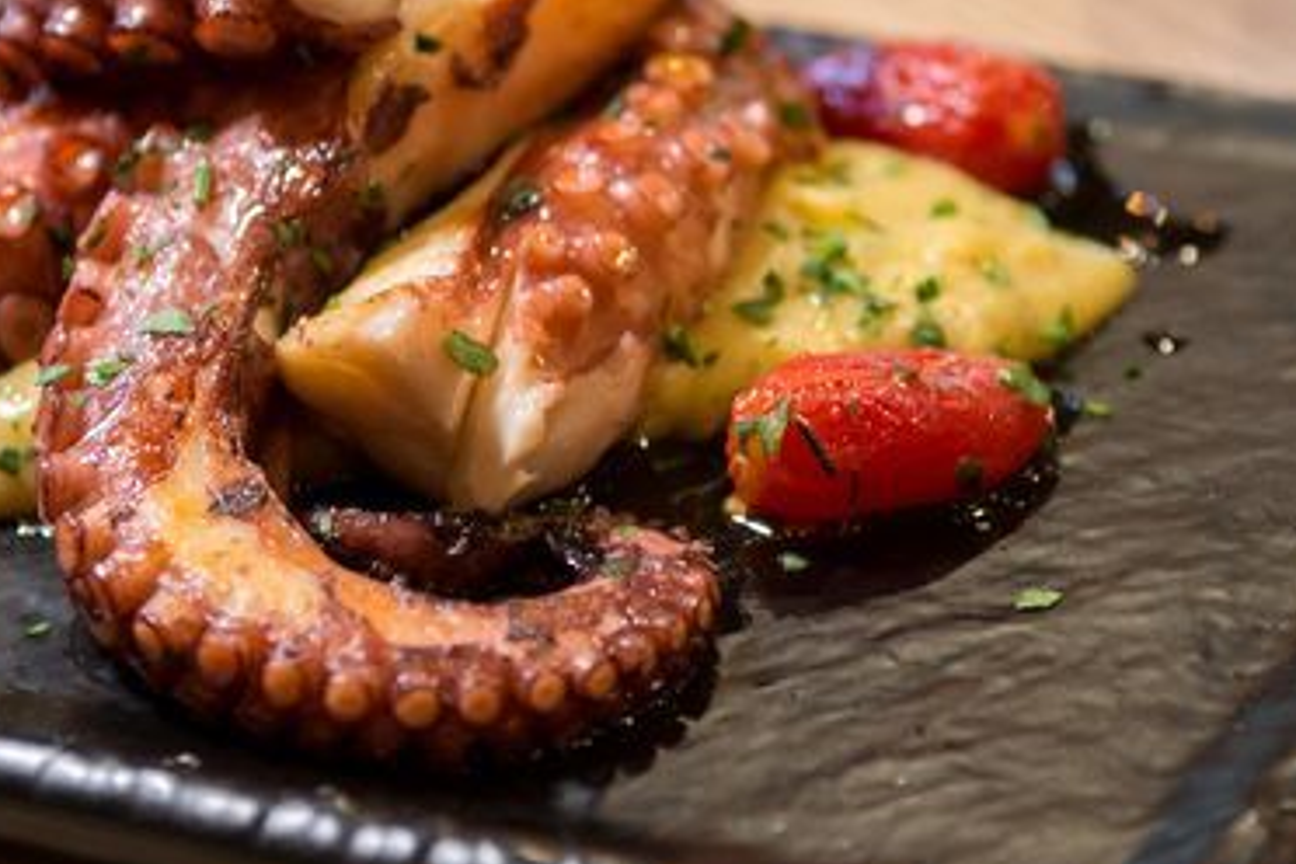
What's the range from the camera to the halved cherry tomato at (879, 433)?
56.8 cm

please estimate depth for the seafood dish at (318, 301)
58.8 cm

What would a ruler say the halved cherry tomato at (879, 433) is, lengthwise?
3.7 cm

